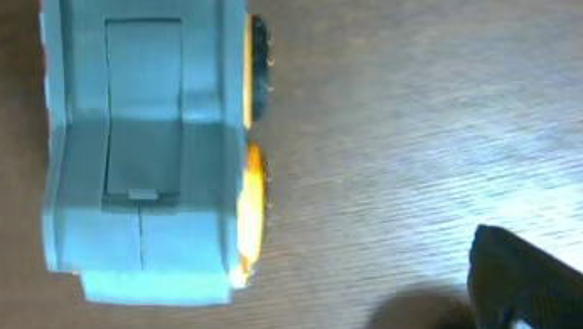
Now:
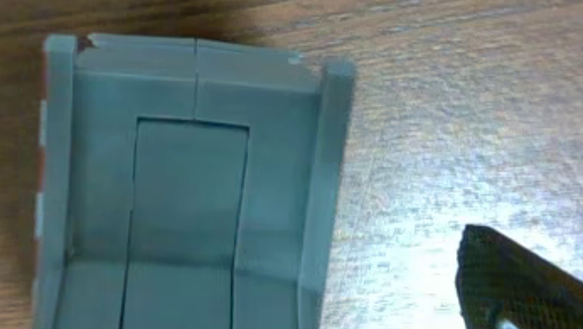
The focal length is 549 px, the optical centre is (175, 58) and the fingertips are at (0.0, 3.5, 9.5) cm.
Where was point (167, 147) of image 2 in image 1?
[128, 39]
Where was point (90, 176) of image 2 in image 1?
[77, 63]
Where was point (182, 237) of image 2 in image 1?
[145, 101]
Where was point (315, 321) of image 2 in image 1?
[240, 151]
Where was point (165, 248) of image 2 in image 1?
[134, 110]
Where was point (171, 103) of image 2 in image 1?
[126, 7]
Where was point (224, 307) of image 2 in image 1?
[176, 145]
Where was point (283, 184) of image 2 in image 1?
[207, 55]
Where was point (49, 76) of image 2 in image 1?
out of view
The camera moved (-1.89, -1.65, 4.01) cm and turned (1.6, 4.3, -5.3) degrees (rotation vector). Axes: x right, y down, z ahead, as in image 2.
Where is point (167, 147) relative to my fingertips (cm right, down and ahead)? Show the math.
In image 1: (128, 39)
Lens distortion: small
Without the rotation = (128, 39) rotated by (-1.6, -4.3, 5.3) degrees = (88, 48)
Disparity in y = 48 - 147 = -99 px
Pixels from centre = 48 - 58 = -10 px
Depth = (focal length × move down - pixels from centre × move ahead) / disparity = (549 × (-1.65) - (-10) × 4.01) / (-99) = (-905.85 - (-40.1)) / (-99) = -865.75 / (-99) = 8.7 cm
Right of the camera = (x - centre x) × depth / focal length = (167 - 175) × 8.7 / 549 = -0.1 cm
Down from the camera = (y - centre y) × depth / focal length = (147 - 58) × 8.7 / 549 = 1.4 cm
From the fingertips = (right, down, depth) - fingertips = (-0.1, 1.4, 8.7) - (0.0, 3.5, 9.5) = (-0.1, -2.1, -0.8) cm
Is that point where the fingertips would close? no
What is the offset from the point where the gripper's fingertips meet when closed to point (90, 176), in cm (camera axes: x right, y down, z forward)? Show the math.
In image 1: (77, 63)
Lens distortion: small
Without the rotation = (77, 63) rotated by (-1.6, -4.3, 5.3) degrees = (33, 67)
Disparity in y = 67 - 176 = -109 px
Pixels from centre = 67 - 58 = 9 px
Depth = (focal length × move down - pixels from centre × move ahead) / disparity = (549 × (-1.65) - 9 × 4.01) / (-109) = (-905.85 - 36.09) / (-109) = -941.94 / (-109) = 8.6 cm
Right of the camera = (x - centre x) × depth / focal length = (90 - 175) × 8.6 / 549 = -1.3 cm
Down from the camera = (y - centre y) × depth / focal length = (176 - 58) × 8.6 / 549 = 1.8 cm
From the fingertips = (right, down, depth) - fingertips = (-1.3, 1.8, 8.6) - (0.0, 3.5, 9.5) = (-1.3, -1.7, -0.9) cm
Is that point where the fingertips would close? no
